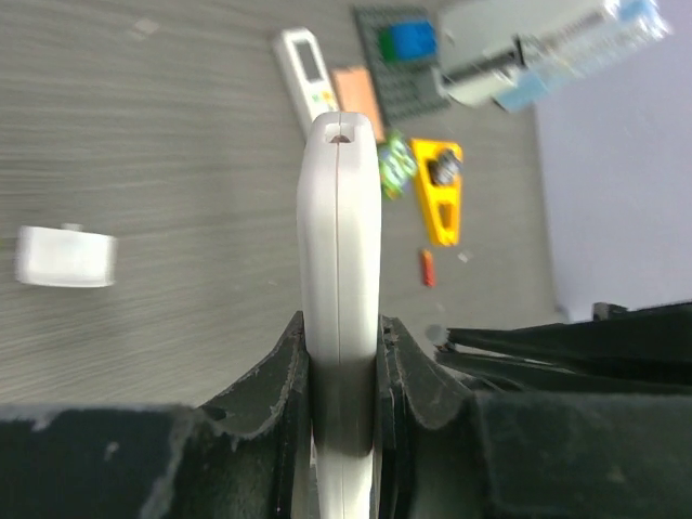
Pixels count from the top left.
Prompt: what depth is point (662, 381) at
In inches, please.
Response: Seen from the camera, point (662, 381) lies at a depth of 7.4 inches.

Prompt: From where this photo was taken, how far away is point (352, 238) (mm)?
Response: The estimated depth of point (352, 238) from the camera is 89 millimeters.

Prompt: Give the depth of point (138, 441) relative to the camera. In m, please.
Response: The z-distance from the camera to point (138, 441) is 0.032 meters.

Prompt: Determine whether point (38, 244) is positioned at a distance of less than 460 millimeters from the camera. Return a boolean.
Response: true

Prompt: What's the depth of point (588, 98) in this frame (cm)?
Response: In this image, the depth of point (588, 98) is roughly 77.5 centimeters.

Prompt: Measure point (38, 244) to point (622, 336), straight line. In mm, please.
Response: The straight-line distance between point (38, 244) and point (622, 336) is 325 millimeters.

